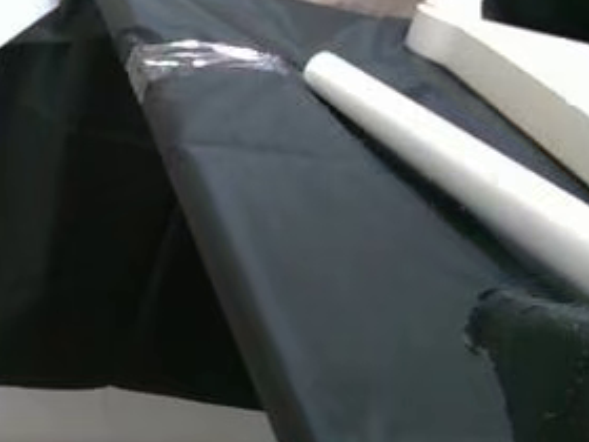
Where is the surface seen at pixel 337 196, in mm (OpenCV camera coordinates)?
(19, -12, 421)

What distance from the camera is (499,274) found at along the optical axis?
400 mm

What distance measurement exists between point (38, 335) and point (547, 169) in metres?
0.53

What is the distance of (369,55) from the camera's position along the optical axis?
671 mm

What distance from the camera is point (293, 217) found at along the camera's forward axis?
0.39m

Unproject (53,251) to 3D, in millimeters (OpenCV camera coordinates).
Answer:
(-234, 30, 806)

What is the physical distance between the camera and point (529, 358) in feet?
0.32

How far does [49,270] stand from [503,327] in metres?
0.76

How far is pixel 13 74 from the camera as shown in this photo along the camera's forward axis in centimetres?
76.4

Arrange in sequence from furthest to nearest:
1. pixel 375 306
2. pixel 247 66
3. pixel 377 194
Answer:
pixel 247 66, pixel 377 194, pixel 375 306

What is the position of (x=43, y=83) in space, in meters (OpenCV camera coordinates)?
(-0.229, -0.126, 0.750)

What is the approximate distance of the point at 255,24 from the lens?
0.66m

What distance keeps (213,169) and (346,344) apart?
0.429ft

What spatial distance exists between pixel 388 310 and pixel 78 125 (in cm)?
48.0

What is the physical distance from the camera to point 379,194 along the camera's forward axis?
0.44m

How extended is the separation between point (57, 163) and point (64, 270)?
0.12 metres

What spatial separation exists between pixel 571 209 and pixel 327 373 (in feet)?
0.57

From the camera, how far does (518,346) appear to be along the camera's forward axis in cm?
10.0

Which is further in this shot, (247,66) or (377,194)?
(247,66)

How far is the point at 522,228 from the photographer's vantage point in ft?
1.38

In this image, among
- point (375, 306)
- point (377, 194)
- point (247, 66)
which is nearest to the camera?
point (375, 306)
